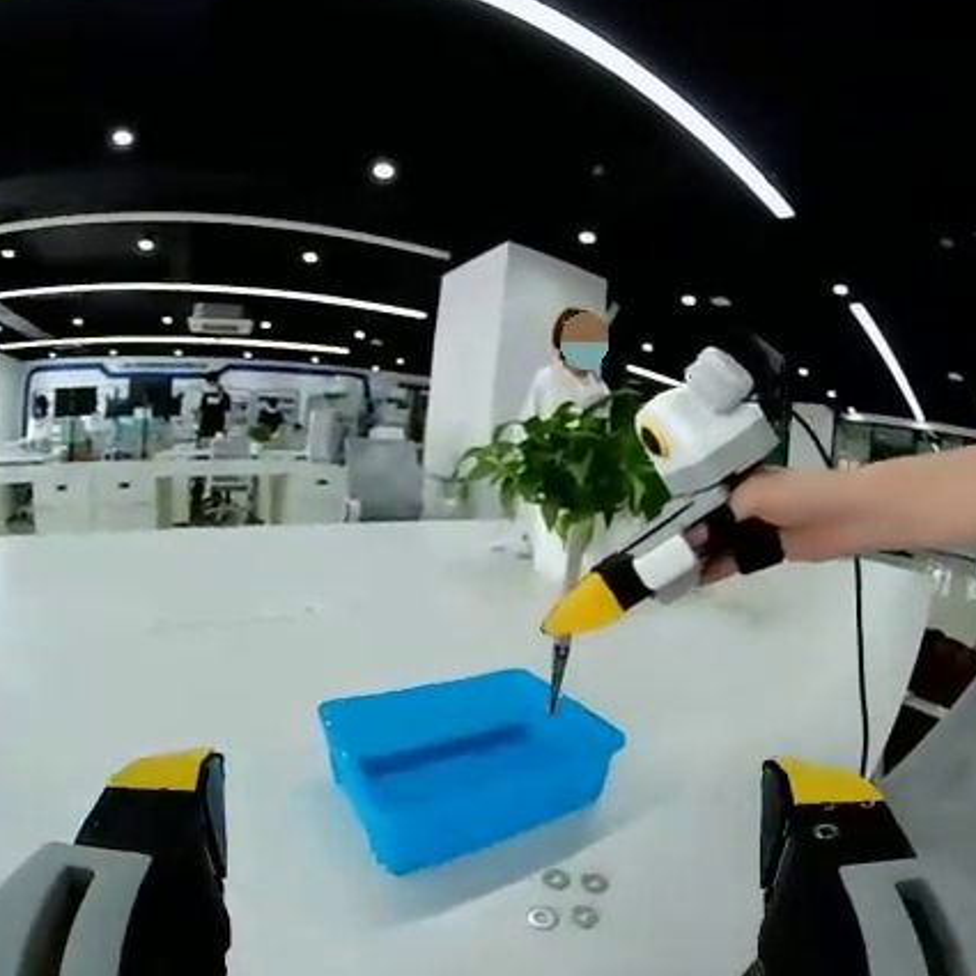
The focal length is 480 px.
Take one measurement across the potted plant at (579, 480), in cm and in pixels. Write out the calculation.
Actual size: about 22.8 cm
Edges: (527, 418), (614, 522)
Size in pixels = sqrt((614 - 527)^2 + (522 - 418)^2) = 136 px
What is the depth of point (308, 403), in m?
4.630
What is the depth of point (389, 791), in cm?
27.9
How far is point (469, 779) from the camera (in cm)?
30.3
